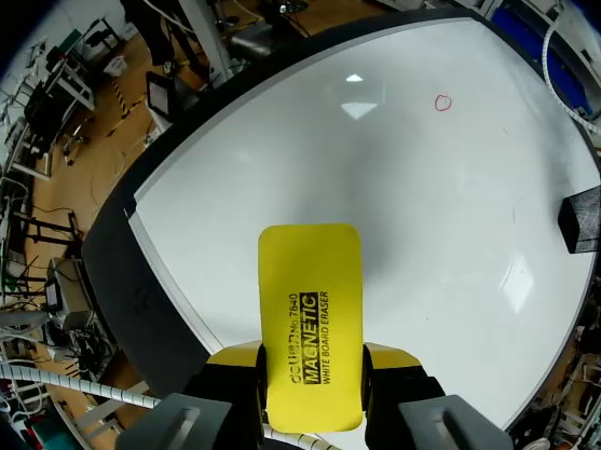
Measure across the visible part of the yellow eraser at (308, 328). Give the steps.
Physical span ≈ 4.2 cm
Edge pixels: (262, 328), (362, 328)
Span in the image = 362 - 262 = 100 px
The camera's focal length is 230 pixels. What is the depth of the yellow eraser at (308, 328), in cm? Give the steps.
Distance from the camera = focal length * physical span / span in the image = 230 * 4.2 / 100 = 9.7 cm
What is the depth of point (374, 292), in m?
0.190
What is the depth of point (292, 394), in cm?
8.4
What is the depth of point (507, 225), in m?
0.192
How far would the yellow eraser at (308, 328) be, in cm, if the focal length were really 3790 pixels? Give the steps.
Distance from the camera = focal length * physical span / span in the image = 3790 * 4.2 / 100 = 159.2 cm
